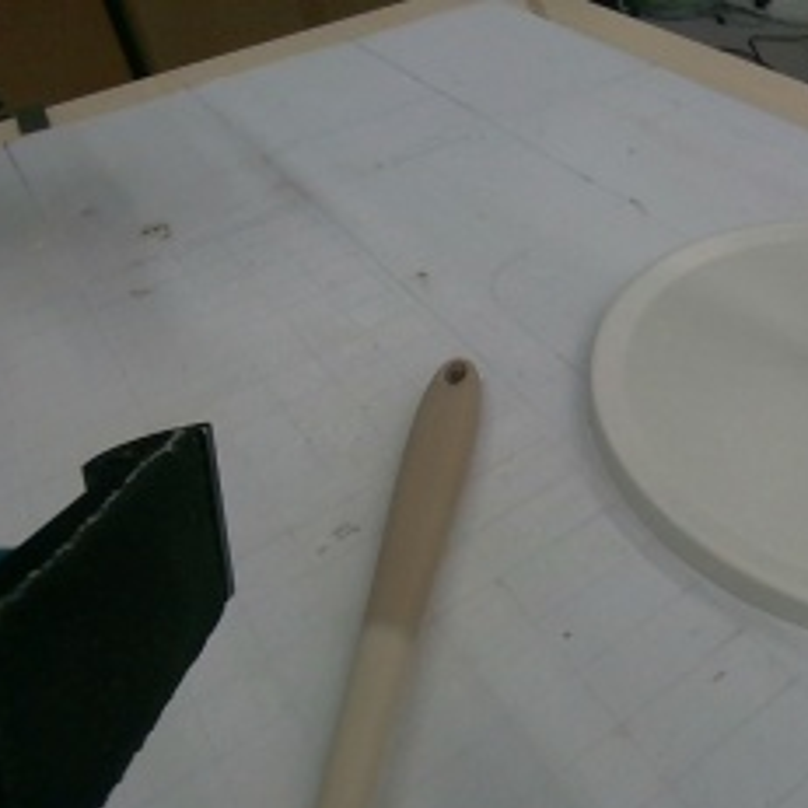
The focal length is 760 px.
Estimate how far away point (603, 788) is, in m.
0.192
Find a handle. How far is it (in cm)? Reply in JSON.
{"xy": [445, 428], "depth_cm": 26.5}
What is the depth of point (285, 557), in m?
0.249
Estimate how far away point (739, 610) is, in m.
0.225
